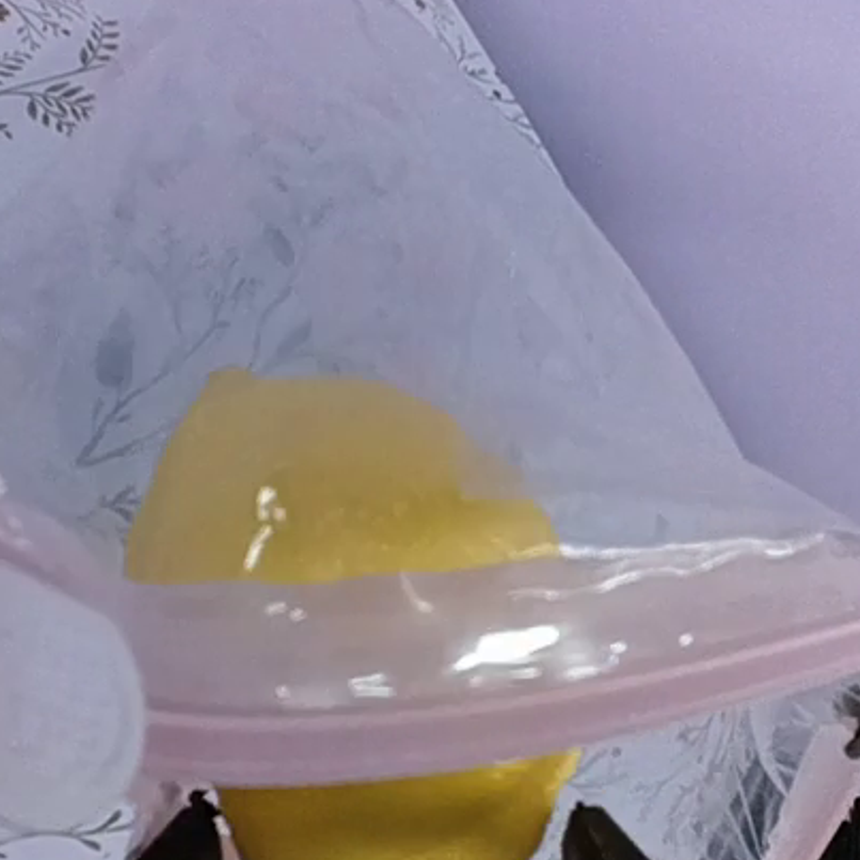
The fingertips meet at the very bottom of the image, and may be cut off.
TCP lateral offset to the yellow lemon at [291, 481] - 12 mm left.
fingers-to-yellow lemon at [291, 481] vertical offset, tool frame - 49 mm up.
